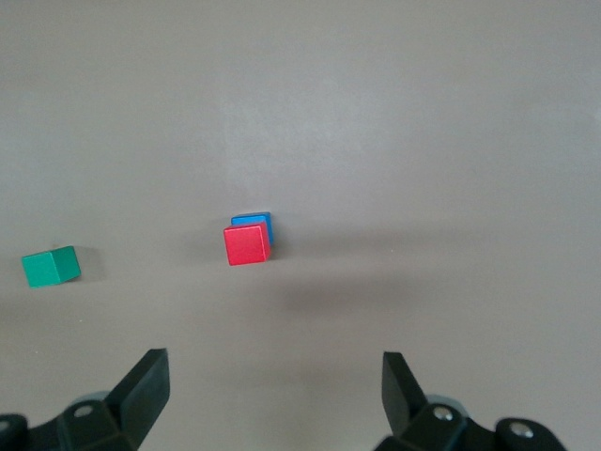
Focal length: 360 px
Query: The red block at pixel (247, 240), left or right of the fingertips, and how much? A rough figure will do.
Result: That's 6 cm to the left.
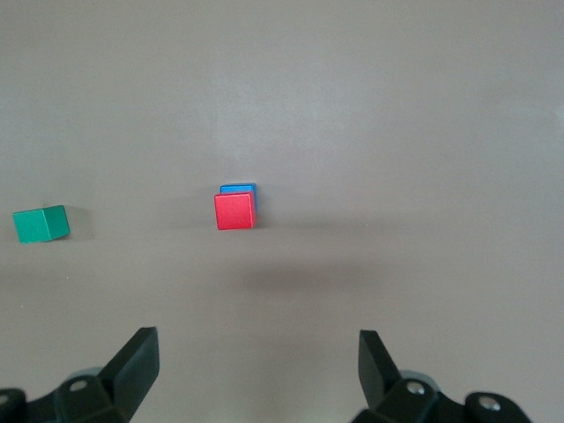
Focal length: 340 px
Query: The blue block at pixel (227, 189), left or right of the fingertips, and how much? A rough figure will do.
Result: That's 7 cm to the left.
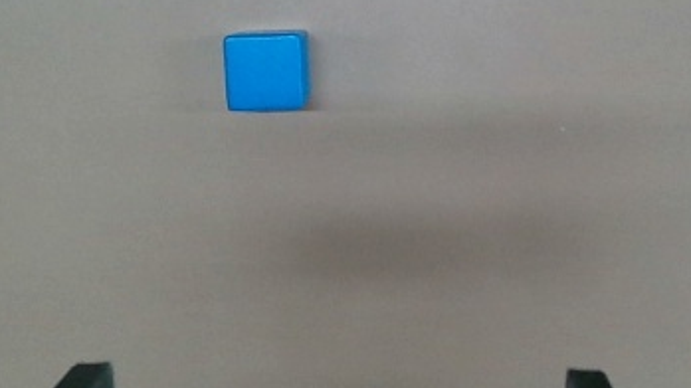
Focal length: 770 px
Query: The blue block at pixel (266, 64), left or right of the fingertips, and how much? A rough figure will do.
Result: That's 7 cm to the left.
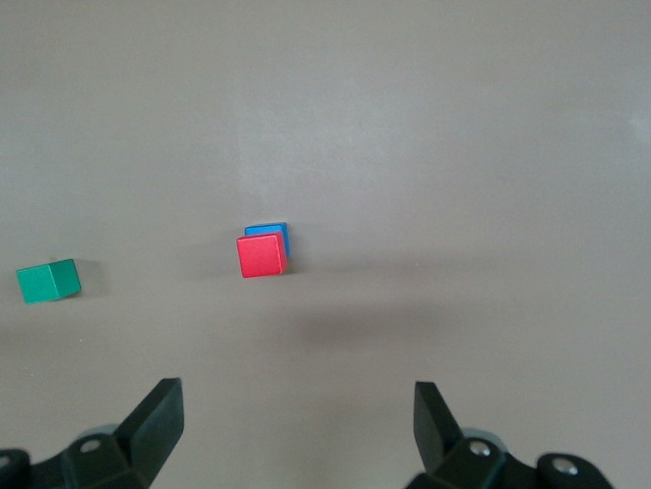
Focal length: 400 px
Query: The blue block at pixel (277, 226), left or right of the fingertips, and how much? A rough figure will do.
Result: That's 5 cm to the left.
